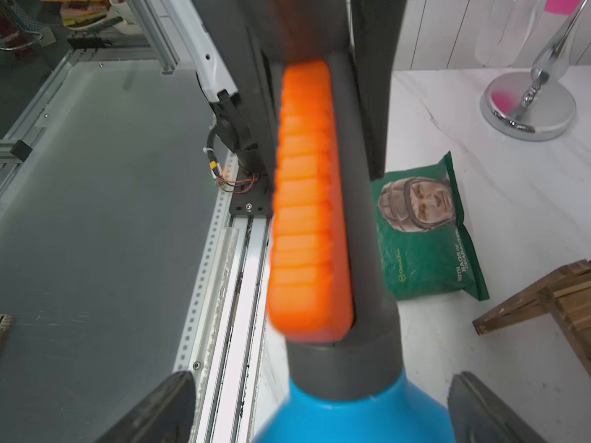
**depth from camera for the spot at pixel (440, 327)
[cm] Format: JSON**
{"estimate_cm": 34}

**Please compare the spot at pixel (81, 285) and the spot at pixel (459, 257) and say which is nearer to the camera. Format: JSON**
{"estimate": "spot at pixel (459, 257)"}

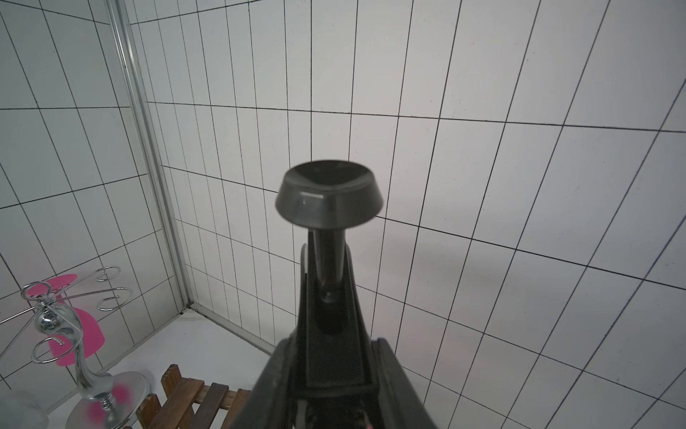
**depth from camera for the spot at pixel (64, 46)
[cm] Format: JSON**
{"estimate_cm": 51}

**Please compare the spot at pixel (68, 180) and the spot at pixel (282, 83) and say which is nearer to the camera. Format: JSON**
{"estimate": "spot at pixel (282, 83)"}

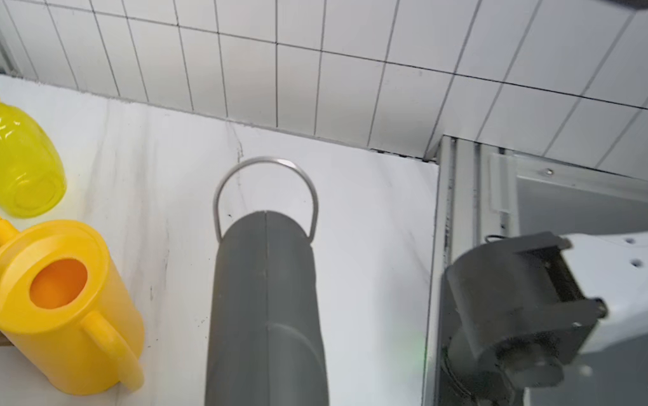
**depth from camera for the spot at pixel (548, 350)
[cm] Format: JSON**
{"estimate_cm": 29}

